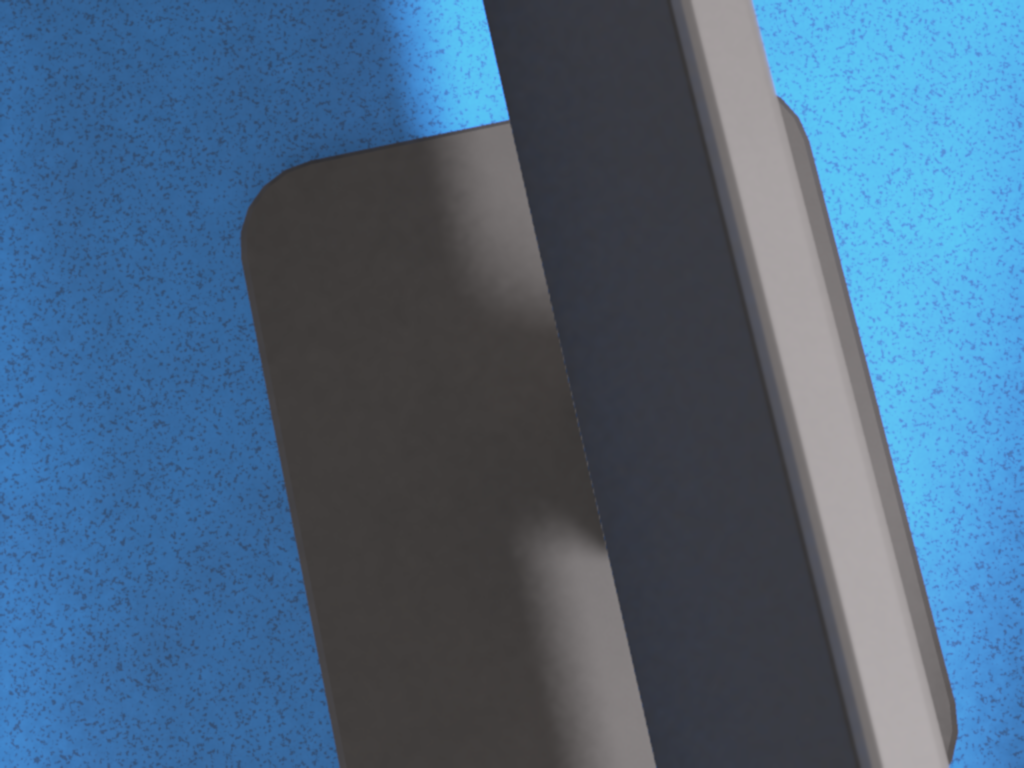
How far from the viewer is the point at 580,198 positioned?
0.479 metres

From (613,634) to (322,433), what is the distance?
0.330 feet

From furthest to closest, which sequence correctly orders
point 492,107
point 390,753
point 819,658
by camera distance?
point 492,107 > point 390,753 > point 819,658

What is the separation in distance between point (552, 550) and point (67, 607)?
0.139m

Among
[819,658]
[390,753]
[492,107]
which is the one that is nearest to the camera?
[819,658]

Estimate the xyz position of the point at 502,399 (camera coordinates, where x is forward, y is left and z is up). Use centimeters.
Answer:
(70.8, 0.3, -0.4)

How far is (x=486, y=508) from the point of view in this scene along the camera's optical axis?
2.297ft

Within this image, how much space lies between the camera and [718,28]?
284mm

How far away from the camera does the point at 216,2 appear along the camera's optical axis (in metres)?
0.752

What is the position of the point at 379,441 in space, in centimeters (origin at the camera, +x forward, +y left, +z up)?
(70.6, 3.8, -1.6)

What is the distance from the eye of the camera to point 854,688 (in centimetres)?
26.6

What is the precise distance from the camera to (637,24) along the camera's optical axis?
329 mm

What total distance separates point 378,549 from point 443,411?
0.144ft

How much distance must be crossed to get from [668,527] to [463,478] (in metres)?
0.267

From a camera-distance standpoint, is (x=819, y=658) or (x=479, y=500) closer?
(x=819, y=658)

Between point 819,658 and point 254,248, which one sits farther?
point 254,248

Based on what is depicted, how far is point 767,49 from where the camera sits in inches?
29.34

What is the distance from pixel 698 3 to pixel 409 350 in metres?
0.432

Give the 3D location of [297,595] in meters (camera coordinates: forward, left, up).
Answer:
(0.705, 0.061, -0.060)

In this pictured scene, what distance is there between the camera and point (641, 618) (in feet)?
1.810

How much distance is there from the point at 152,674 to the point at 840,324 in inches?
8.64

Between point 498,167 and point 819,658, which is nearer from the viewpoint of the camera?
point 819,658

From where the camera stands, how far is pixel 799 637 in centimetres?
29.6
